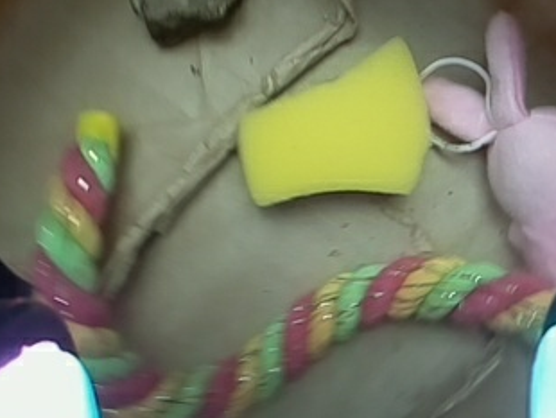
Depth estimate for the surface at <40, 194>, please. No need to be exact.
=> ~21 centimeters
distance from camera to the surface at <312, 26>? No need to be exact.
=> ~20 centimeters
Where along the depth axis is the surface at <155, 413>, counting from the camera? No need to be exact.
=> ~19 centimeters
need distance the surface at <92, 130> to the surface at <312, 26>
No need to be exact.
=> ~8 centimeters
